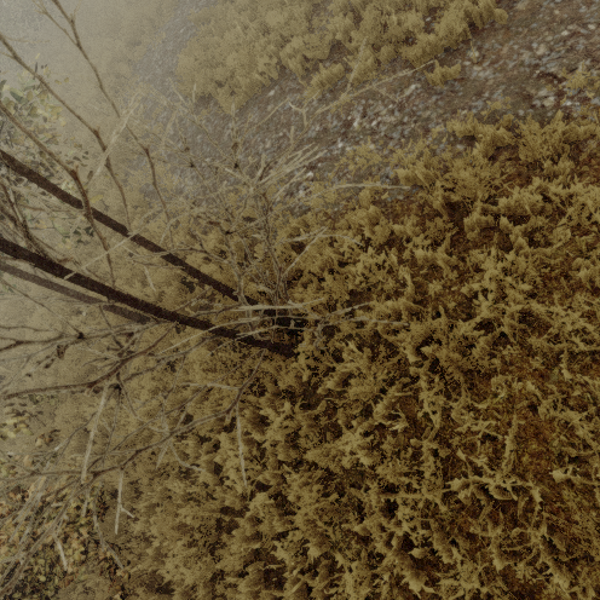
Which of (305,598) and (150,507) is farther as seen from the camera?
(150,507)

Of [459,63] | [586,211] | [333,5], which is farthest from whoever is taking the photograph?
[333,5]

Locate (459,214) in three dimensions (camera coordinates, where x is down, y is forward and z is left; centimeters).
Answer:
(-115, 501, -215)

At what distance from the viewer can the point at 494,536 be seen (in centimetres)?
360

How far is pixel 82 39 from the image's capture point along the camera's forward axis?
18217 mm

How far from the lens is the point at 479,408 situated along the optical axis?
13.6ft

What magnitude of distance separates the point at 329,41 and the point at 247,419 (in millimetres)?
7713

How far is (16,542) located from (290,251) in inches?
194

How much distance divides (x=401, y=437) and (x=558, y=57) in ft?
17.9

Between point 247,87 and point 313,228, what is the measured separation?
476 cm

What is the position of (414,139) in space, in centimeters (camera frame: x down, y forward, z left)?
(-253, 584, -181)

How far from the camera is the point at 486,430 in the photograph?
3.68m

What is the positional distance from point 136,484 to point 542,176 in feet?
24.9

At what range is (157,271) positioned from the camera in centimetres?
779

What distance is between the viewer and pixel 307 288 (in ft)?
18.4

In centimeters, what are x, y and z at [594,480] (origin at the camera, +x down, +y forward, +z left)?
(162, 338, -265)

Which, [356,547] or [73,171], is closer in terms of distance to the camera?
[73,171]

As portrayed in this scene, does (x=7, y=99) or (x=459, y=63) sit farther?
(x=7, y=99)

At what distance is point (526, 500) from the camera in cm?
368

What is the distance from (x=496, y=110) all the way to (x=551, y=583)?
17.9 ft

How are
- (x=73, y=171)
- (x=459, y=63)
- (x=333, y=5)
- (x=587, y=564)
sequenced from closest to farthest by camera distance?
(x=73, y=171), (x=587, y=564), (x=459, y=63), (x=333, y=5)

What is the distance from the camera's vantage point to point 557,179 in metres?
4.41

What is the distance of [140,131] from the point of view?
11574mm
